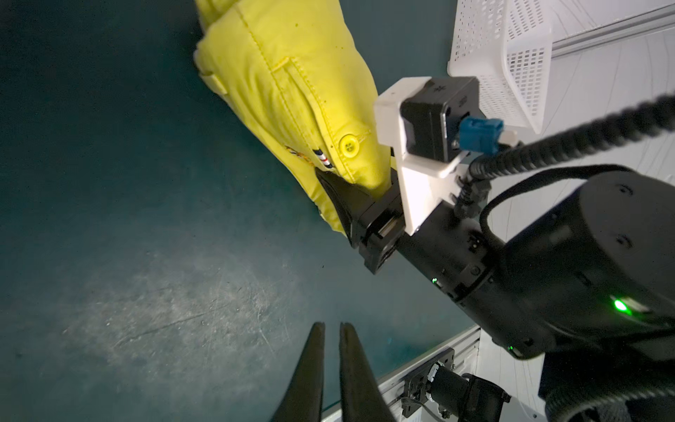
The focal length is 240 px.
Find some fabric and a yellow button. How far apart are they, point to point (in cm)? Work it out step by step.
Fabric: pixel (293, 91), depth ≈ 15.5 cm
Yellow button: pixel (348, 144), depth ≈ 17.1 cm
Offset in the image plane ≈ 4.7 cm
Depth offset = 17.1 - 15.5 = 1.6 cm
Total distance = √(offset in the image plane² + depth offset²) = √(4.7² + 1.6²) = 5.0 cm
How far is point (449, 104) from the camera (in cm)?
10.6
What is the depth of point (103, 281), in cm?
15.7
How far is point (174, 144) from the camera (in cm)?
17.7
